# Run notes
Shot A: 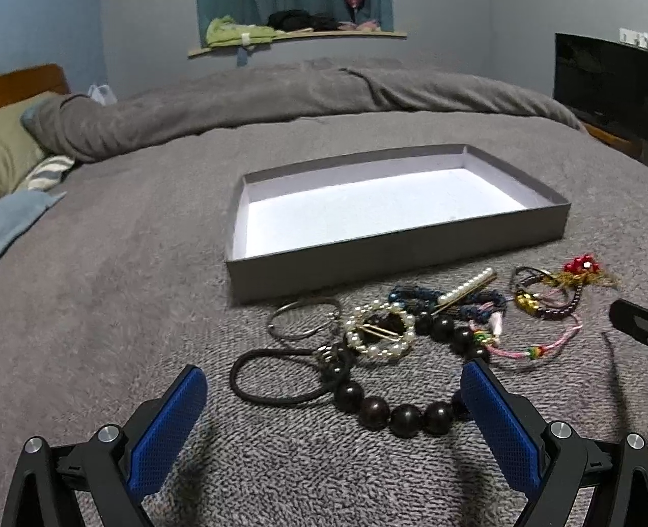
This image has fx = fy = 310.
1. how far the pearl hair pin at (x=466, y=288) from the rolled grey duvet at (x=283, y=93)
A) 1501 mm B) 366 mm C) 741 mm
C)
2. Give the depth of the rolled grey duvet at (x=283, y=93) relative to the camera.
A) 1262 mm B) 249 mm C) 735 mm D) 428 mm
C)
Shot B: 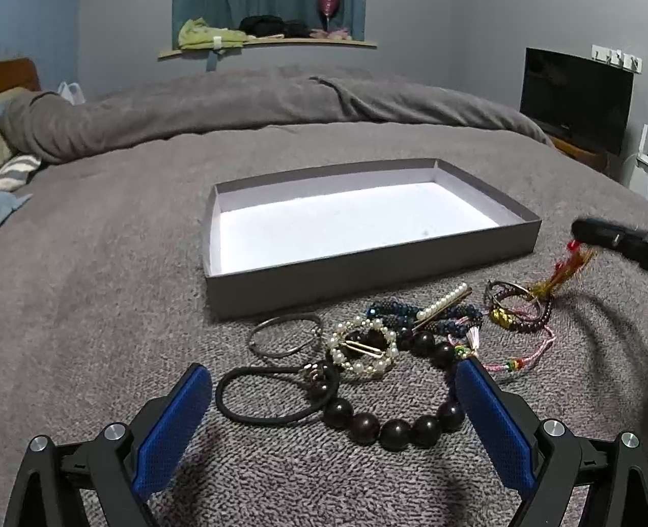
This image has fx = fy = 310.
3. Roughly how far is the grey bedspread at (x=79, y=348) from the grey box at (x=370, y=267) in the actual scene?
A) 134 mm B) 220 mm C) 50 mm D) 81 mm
B)
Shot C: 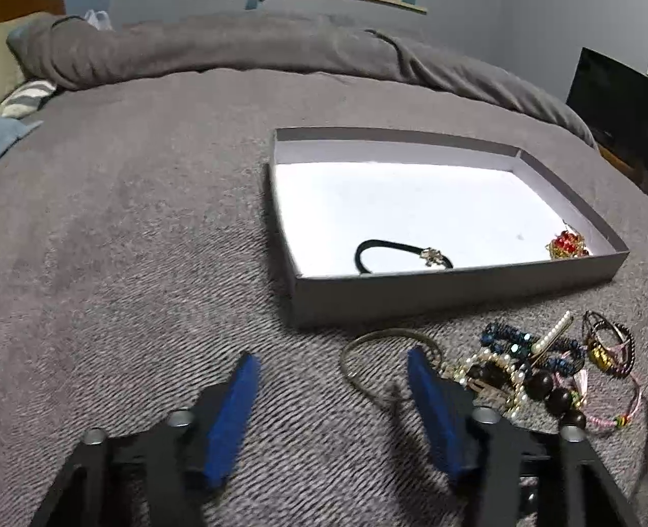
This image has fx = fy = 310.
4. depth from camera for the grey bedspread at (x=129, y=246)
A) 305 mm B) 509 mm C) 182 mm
C)
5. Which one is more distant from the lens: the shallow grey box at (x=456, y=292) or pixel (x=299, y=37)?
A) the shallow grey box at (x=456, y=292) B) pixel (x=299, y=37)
B)
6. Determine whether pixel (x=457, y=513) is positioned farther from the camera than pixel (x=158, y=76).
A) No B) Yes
A)
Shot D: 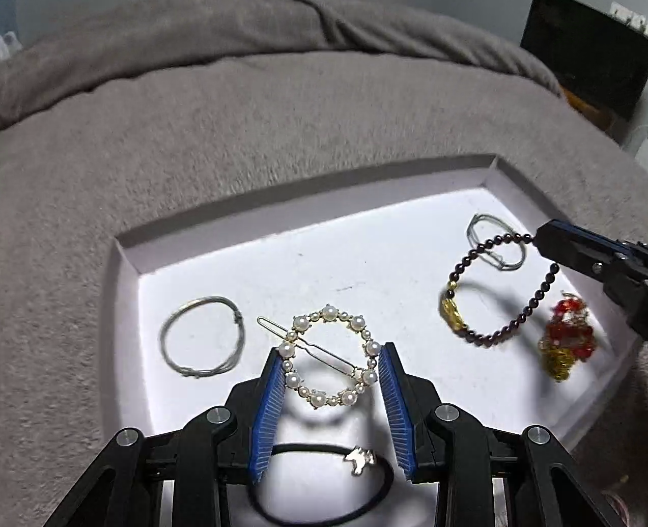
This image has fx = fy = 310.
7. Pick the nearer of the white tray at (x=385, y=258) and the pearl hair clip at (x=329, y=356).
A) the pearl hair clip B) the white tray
A)
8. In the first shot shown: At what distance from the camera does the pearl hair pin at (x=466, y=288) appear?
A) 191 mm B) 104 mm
A)
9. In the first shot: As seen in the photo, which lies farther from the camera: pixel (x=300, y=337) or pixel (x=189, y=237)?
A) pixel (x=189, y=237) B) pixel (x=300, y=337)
A)
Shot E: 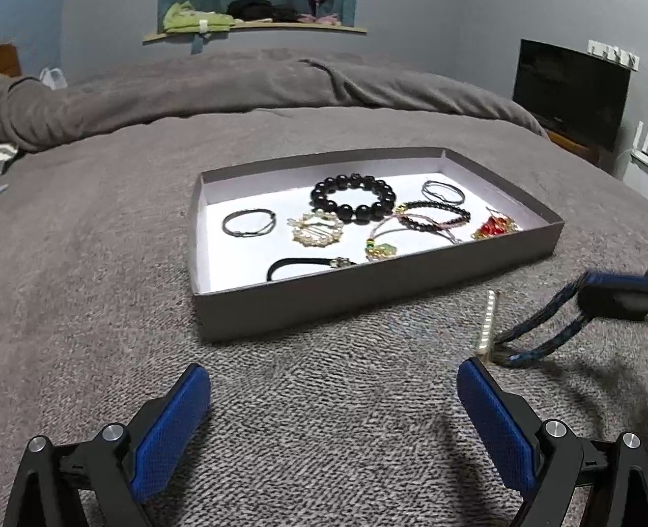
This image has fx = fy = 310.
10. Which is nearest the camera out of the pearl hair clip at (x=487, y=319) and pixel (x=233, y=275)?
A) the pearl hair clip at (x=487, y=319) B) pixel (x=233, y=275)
A)
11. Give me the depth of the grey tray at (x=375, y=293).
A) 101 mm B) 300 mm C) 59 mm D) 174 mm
D)
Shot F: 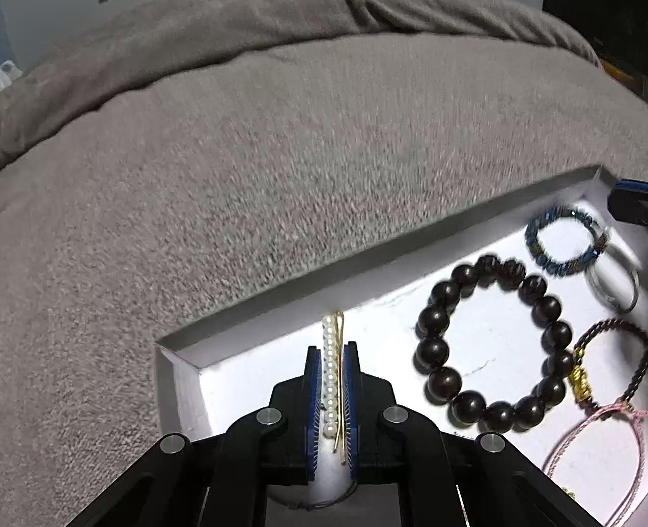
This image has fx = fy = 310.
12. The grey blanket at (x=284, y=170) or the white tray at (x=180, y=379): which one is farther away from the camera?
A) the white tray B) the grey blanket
B)
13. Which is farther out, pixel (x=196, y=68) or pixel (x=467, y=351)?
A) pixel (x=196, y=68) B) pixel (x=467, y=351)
A)
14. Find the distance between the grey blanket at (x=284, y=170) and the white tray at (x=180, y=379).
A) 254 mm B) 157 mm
B)
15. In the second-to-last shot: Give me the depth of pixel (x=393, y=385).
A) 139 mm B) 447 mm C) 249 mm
A)
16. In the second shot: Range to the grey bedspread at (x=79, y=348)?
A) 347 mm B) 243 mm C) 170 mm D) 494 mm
C)
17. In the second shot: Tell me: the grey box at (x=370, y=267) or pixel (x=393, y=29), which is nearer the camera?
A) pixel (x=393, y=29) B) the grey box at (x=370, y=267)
B)
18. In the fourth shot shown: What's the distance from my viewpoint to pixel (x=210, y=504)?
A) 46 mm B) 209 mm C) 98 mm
A)
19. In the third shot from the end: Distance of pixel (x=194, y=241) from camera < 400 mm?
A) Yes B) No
A)
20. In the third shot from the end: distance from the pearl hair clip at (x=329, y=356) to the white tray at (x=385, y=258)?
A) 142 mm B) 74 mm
B)
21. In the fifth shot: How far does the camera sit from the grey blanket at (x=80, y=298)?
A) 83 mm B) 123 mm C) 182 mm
C)
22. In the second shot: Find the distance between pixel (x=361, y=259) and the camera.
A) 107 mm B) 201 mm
B)
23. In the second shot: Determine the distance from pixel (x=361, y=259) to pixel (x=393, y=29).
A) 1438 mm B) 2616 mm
B)
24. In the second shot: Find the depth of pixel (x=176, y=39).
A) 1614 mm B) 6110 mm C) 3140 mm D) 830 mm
A)
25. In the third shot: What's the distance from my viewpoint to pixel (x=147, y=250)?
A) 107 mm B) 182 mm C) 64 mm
B)
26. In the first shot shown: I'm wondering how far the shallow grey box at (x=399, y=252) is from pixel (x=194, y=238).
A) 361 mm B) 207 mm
B)
